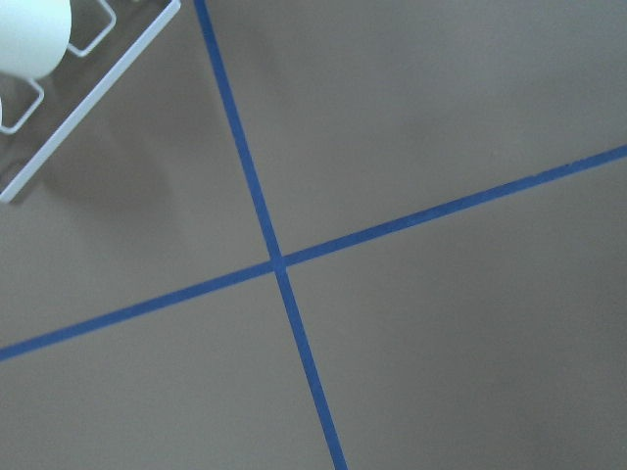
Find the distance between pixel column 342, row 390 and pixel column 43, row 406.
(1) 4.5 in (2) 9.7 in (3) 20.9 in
2
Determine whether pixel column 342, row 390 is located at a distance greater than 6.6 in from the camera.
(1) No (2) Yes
2
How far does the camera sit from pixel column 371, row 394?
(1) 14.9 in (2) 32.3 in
1
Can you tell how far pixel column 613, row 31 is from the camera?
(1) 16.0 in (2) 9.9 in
1
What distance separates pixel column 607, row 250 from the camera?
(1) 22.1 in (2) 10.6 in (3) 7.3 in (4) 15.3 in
4
